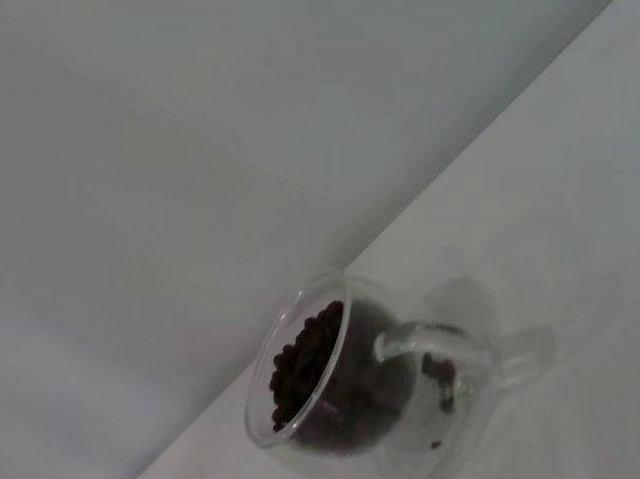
depth of the spot at (23,97)
(in mm) Answer: Approx. 391 mm.
depth of the spot at (505,65)
(in mm) Answer: Approx. 412 mm.
depth of the spot at (348,141)
(in mm) Answer: Approx. 437 mm.
